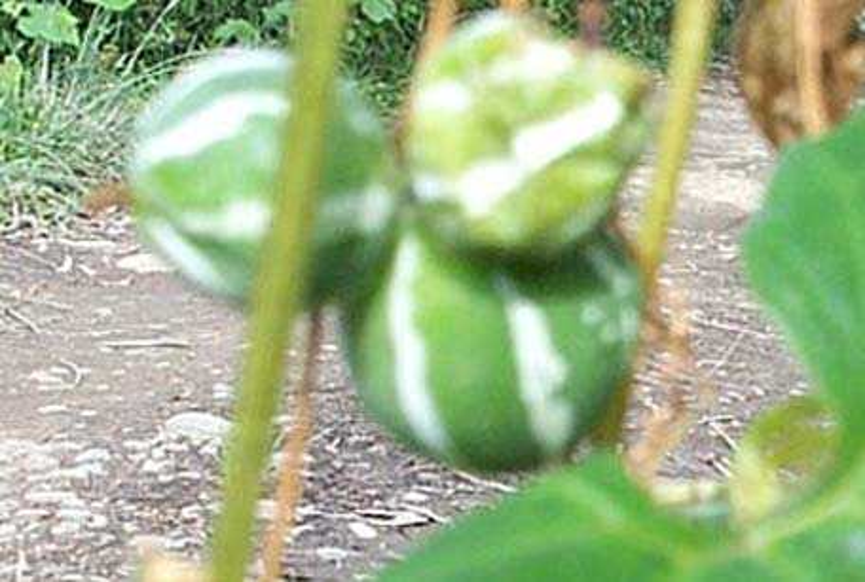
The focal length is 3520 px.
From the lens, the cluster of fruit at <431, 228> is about 24.5 cm away.
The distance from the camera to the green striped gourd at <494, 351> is 24.9 cm.
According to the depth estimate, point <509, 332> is 24.8 cm from the camera.
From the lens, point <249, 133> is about 24.6 cm away.
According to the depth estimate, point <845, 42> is 32.0 cm from the camera.
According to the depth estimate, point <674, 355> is 27.7 cm from the camera.
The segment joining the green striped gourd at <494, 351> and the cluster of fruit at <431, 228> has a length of 1.0 cm.
